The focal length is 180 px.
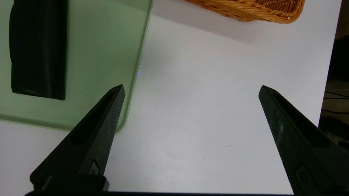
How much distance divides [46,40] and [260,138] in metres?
0.404

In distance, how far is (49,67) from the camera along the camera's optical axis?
25.2 cm

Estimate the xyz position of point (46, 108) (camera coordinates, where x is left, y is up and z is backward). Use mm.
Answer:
(204, -15, -277)

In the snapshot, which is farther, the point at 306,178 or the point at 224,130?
the point at 224,130

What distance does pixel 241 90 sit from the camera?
34.9cm

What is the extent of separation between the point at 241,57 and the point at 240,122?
13.1cm

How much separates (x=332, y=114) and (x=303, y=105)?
1.424 metres

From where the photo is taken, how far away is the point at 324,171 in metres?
0.058

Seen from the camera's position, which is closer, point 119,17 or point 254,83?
point 119,17

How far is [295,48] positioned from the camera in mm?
378

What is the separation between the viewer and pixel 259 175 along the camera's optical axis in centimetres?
35.3

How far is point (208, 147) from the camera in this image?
33.2 centimetres

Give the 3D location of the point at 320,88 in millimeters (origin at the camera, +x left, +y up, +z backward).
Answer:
(-322, 25, -390)

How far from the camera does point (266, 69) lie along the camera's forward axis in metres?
0.362

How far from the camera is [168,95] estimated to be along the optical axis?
0.319m

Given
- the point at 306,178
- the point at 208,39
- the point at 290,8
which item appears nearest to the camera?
the point at 306,178

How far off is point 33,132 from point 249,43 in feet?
1.361
